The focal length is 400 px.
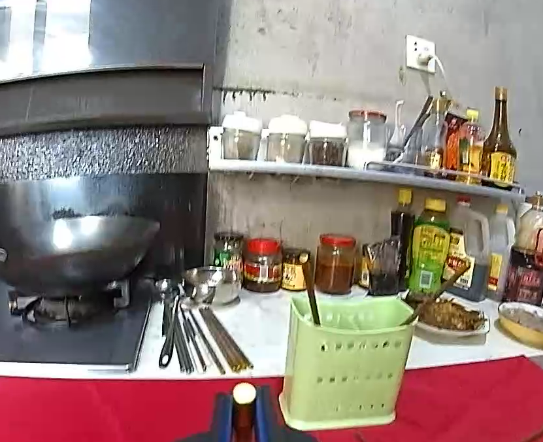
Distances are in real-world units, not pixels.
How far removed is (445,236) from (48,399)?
92.8cm

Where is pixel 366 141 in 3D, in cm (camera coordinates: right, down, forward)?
(20.7, -17.8, 85.6)

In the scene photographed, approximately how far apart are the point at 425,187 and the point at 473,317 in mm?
361

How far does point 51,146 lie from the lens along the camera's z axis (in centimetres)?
82.1

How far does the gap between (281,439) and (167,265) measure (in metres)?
0.86

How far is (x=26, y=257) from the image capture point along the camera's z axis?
0.51m

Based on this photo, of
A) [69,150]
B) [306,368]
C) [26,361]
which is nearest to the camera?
[306,368]

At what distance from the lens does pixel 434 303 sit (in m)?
0.79

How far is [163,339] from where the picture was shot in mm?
623

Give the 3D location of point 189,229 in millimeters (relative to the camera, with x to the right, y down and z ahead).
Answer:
(-187, 16, 909)

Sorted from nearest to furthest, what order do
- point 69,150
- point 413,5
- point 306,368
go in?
1. point 306,368
2. point 69,150
3. point 413,5

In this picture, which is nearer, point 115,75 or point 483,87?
point 115,75

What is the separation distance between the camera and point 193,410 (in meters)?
0.43

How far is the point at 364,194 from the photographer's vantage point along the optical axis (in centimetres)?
97.9

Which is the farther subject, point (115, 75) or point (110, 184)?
point (110, 184)

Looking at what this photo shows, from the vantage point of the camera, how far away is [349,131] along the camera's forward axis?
0.87 m

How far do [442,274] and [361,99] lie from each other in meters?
0.48

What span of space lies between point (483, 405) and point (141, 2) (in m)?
0.97

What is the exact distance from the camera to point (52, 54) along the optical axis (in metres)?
0.74

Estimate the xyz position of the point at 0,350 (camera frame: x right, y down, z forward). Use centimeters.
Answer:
(-42.6, 18.4, 50.3)

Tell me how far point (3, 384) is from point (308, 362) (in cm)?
40.8

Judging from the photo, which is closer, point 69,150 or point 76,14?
point 76,14

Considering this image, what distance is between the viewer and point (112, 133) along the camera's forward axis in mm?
848
